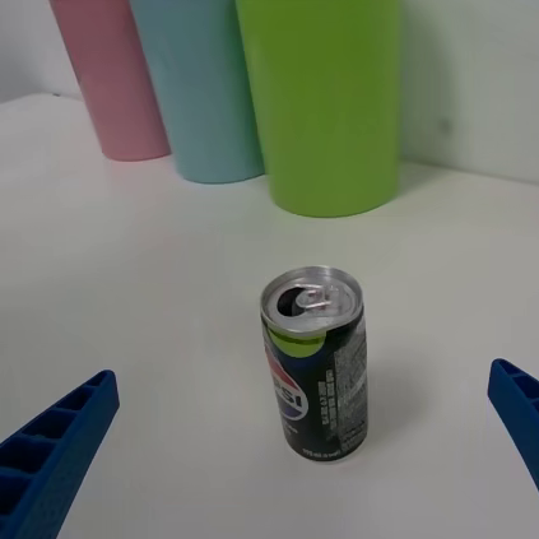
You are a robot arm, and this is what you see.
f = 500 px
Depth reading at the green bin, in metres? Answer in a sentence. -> From the look of it, the green bin is 0.454 meters from the camera.
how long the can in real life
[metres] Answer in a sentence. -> Taking its longest dimension, the can measures about 0.113 meters.
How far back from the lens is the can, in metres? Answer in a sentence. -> Relative to the camera, the can sits at a depth of 0.241 meters.
